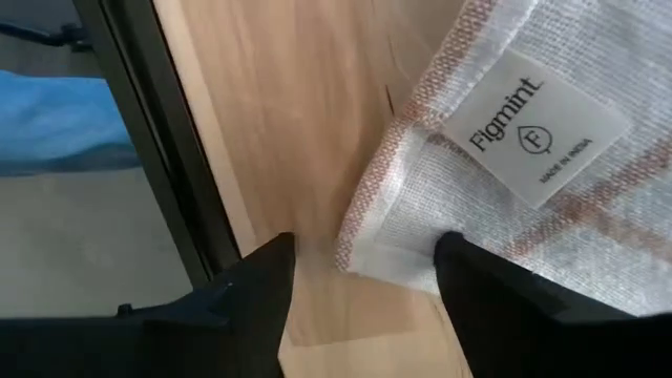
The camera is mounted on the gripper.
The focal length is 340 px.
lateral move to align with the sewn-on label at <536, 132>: Right by 4.4 cm
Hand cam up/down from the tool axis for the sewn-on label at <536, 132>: Up
